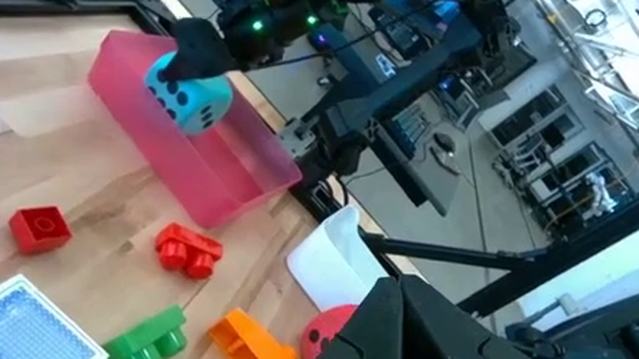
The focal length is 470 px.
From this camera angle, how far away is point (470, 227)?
4.110 metres

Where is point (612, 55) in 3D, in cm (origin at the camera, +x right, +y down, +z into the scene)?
(285.4, -121.2, 440.8)

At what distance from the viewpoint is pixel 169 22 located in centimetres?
78.9

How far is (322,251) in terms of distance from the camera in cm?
60.8

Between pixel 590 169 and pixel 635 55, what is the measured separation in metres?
1.147

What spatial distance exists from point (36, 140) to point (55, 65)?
0.426ft

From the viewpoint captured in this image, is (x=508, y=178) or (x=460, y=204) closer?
(x=460, y=204)

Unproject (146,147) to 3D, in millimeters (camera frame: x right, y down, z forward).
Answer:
(-200, -36, 565)

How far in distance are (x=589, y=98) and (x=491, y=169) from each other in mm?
1182

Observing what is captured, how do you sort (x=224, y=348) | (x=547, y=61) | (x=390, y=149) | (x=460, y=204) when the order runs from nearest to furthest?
(x=224, y=348) → (x=390, y=149) → (x=460, y=204) → (x=547, y=61)

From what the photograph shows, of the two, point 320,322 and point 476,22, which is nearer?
point 320,322

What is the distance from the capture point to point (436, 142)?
4.952ft

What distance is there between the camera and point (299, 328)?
579mm

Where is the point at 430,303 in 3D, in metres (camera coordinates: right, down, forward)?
(0.021, 0.024, 0.086)

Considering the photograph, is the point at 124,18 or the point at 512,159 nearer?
the point at 124,18

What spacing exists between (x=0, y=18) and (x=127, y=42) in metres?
0.126

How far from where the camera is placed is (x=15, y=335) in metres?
0.330

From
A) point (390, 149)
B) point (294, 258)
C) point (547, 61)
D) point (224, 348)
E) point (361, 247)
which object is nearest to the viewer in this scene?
point (224, 348)

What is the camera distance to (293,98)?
3.083 metres

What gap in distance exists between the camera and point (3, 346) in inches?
12.60

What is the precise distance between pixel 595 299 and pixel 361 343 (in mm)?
4028

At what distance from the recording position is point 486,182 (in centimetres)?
477.3

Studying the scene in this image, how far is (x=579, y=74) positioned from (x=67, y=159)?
16.746ft
